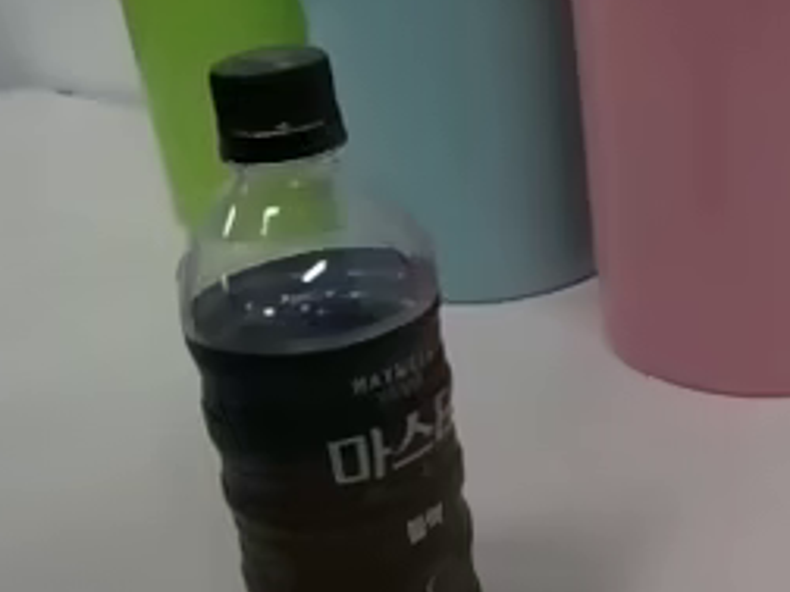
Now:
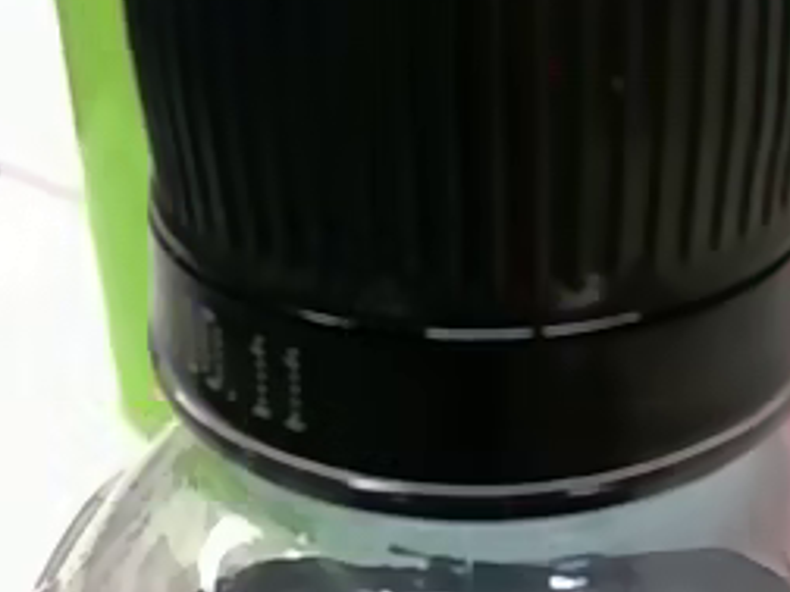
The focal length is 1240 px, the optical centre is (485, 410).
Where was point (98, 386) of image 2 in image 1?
[159, 209]
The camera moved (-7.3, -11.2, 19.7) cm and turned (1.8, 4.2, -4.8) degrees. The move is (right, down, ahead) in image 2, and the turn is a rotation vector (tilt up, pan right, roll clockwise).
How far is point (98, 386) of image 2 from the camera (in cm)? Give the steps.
Match in image 1: (159, 209)
Lens distortion: small
With the camera's turn undone = (159, 209) rotated by (-1.8, -4.2, 4.8) degrees = (79, 214)
Shift in y = 214 − 386 = -172 px
Pixels from centre = 214 − 410 = -196 px
Depth = (focal length × move down − pixels from centre × move ahead) / shift = (1240 × (-11.2) − (-196) × 19.7) / (-172) = (-13888 − (-3861.2)) / (-172) = -10026.8 / (-172) = 58.3 cm
